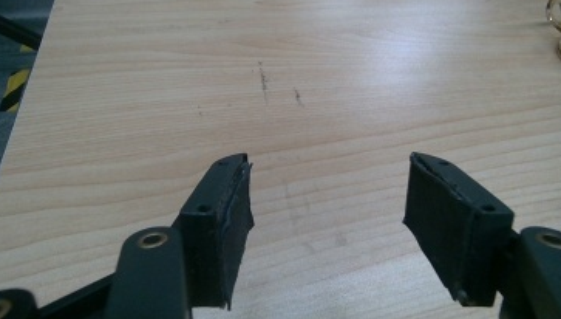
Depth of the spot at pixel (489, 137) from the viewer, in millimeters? It's about 208 mm away.
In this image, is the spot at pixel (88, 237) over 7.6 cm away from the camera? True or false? True.
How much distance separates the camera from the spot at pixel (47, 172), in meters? Approximately 0.18 m.
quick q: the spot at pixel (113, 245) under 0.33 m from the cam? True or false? True.
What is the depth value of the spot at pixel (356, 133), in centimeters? Its depth is about 21 cm.
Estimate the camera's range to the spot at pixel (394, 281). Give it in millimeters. The camera is 153 mm from the spot at pixel (394, 281).
